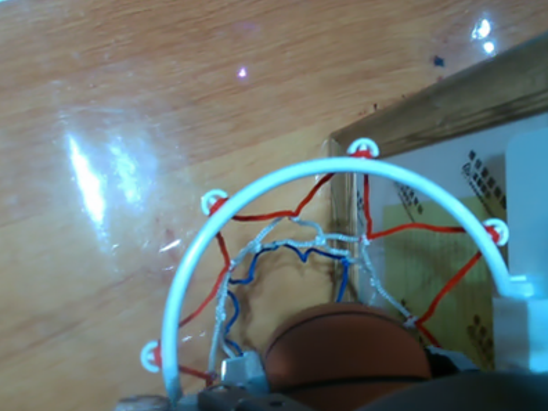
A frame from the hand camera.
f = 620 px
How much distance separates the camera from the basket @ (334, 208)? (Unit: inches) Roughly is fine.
20 in.
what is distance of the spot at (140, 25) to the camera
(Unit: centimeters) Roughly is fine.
49 cm.
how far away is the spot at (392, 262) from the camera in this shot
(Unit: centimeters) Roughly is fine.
42 cm.
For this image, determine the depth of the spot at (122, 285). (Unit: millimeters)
479 mm.
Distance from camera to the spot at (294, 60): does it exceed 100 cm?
No.
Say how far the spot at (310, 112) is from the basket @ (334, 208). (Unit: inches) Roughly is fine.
3 in.
